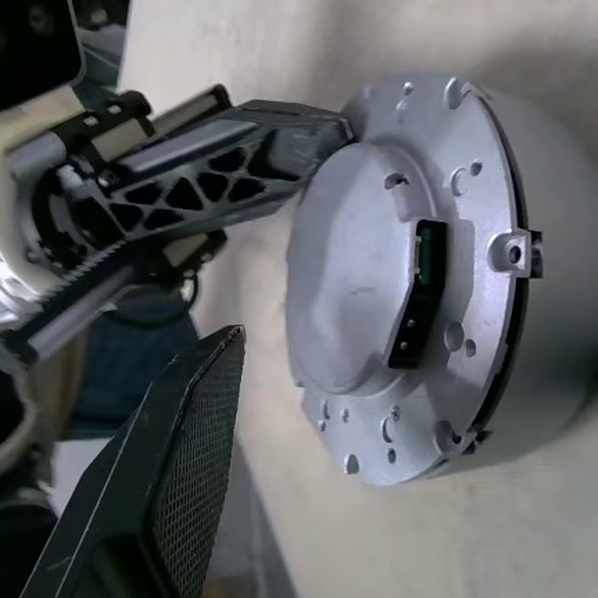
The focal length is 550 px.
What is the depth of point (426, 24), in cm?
15.2
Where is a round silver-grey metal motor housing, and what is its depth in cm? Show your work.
Pixel: (454, 161)
Opposite edges: (450, 77), (450, 469)
Apparent span = 469 - 77 = 392 px
Actual span ≈ 6.8 cm
Distance from the camera = focal length * actual span / apparent span = 550 * 6.8 / 392 = 9.5 cm
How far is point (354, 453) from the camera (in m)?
0.114
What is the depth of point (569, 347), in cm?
8.9
